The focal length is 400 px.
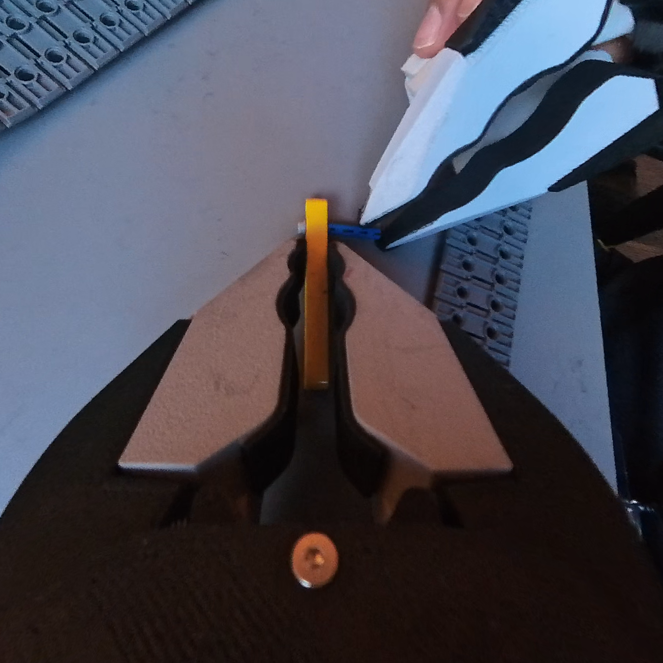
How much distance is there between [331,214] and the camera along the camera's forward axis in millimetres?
157

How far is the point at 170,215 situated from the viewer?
0.451 ft

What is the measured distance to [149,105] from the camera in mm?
139

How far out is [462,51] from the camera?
0.11 m

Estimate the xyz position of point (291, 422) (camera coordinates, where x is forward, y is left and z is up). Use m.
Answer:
(0.080, 0.008, -0.017)

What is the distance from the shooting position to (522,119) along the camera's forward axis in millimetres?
147

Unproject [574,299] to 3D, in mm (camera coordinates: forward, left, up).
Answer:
(189, -113, 17)

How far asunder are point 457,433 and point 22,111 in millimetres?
159

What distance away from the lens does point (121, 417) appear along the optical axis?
7.3cm

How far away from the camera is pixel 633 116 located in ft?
0.42

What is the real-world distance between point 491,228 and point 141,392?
0.16 meters

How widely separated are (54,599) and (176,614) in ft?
0.05

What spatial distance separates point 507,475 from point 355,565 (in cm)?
3.0

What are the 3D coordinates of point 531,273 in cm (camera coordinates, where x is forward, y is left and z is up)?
(18.4, -9.2, 2.9)

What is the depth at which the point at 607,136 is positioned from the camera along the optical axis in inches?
5.14

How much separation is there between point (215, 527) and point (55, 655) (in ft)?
0.06

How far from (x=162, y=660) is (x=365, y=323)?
0.07 meters

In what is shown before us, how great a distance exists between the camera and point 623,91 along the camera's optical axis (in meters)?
0.12
